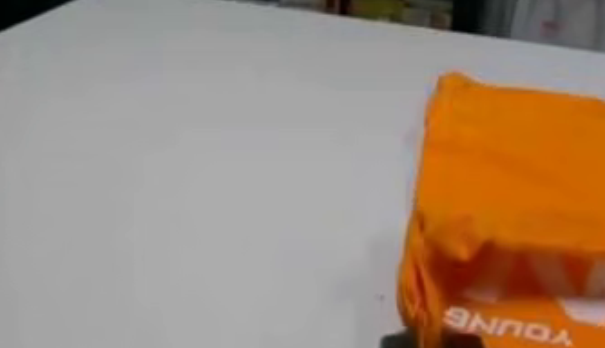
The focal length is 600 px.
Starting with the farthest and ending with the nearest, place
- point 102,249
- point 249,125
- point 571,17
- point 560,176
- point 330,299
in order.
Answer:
1. point 571,17
2. point 249,125
3. point 560,176
4. point 102,249
5. point 330,299

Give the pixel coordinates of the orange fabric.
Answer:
[435, 339]

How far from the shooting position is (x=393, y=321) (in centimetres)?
24.1

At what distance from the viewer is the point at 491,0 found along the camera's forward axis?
1690 millimetres

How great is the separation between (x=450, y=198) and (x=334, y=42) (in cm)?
26.7

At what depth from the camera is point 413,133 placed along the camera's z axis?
0.39 metres

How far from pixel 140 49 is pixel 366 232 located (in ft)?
0.94

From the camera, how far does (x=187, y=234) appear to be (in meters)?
0.28

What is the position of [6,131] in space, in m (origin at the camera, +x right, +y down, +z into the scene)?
(-0.163, -0.023, 0.364)

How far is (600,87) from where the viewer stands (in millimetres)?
481

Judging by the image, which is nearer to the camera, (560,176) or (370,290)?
(370,290)

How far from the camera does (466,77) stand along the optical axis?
1.557ft

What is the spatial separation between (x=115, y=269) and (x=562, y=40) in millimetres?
1482

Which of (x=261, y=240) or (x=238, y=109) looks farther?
(x=238, y=109)

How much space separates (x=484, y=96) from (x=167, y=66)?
0.770ft

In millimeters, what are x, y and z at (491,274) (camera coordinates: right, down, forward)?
(83, 44, 253)

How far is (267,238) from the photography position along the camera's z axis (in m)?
0.28

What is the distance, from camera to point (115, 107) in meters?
0.40
